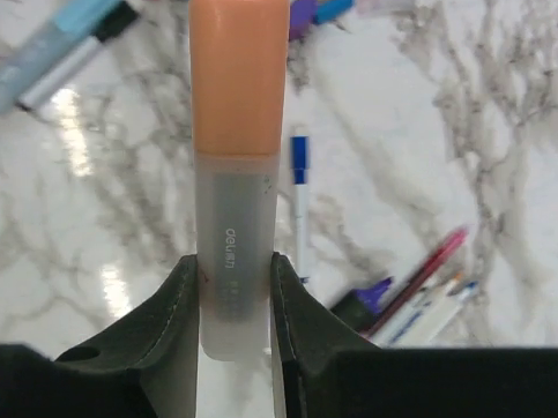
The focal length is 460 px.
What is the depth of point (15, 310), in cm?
32.4
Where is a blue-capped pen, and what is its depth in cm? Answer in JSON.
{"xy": [300, 141], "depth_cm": 31.3}
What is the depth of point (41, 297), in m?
0.324
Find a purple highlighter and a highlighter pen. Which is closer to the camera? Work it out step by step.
Purple highlighter: at (359, 308), depth ≈ 31.8 cm
Highlighter pen: at (238, 19), depth ≈ 10.1 cm
Compare the depths: 10.1 < 31.8
Closer to the camera: highlighter pen
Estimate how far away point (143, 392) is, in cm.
6.8
